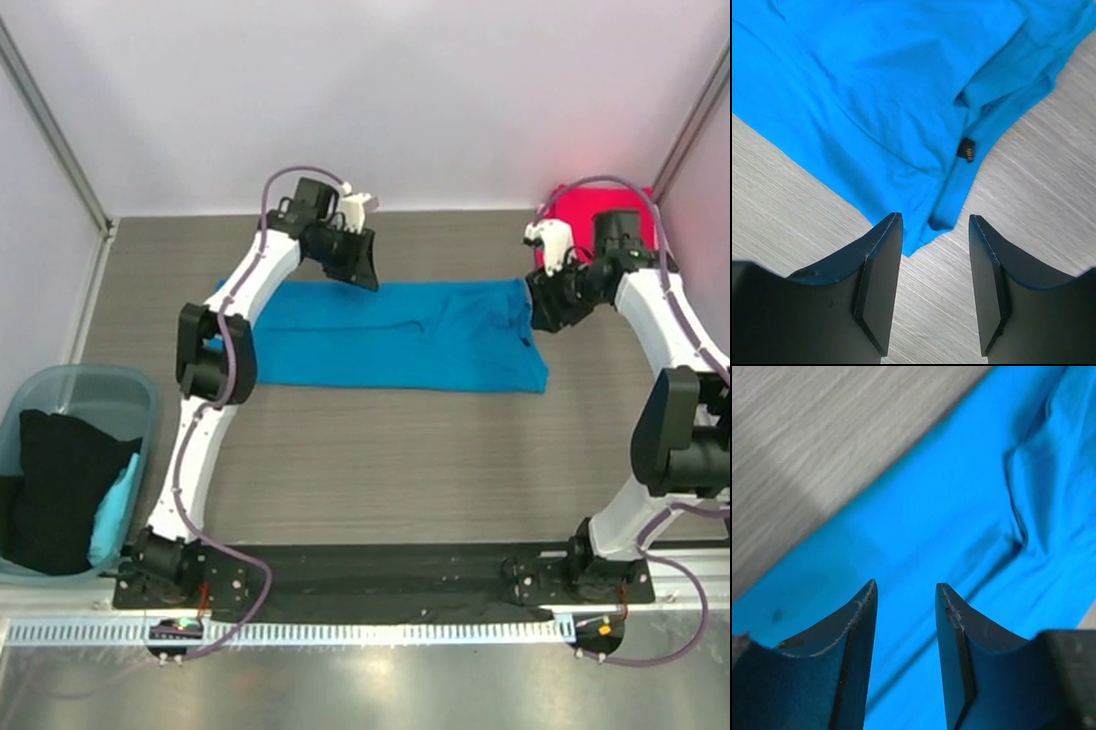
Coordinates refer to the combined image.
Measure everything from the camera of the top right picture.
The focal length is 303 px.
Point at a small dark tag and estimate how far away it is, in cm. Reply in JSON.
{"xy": [963, 149], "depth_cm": 25.0}
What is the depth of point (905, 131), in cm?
24.4
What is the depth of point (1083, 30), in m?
0.210
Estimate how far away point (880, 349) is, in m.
0.098
